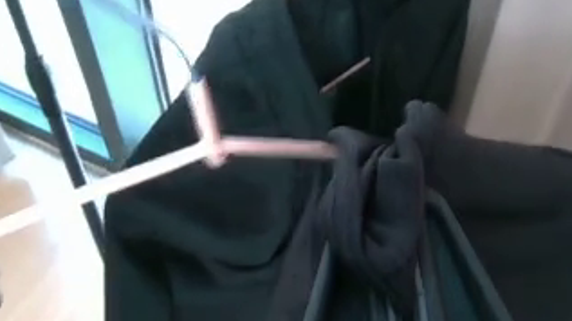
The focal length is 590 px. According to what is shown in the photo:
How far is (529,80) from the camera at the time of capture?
0.658m

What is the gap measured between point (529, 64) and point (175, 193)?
0.420 m

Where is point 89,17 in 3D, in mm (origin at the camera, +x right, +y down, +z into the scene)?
(-361, -264, 1168)

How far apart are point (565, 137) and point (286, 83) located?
1.368 feet

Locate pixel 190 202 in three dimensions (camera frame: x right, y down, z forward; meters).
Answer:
(-0.075, 0.034, 0.477)

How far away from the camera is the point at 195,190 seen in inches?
18.68

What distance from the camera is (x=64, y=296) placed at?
1.428 metres

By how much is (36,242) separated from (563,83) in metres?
1.327

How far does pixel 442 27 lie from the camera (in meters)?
0.557

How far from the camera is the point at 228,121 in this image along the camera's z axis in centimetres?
44.7

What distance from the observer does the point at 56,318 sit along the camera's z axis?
4.550ft

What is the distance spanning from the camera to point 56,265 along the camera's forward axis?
4.873 feet

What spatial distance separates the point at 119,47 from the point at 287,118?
909mm

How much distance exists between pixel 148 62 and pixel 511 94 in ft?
2.875

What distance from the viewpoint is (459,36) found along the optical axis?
1.911ft

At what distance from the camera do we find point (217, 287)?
1.652ft

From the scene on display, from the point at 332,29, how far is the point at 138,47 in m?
0.864

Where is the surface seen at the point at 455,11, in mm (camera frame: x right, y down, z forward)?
(162, -141, 559)
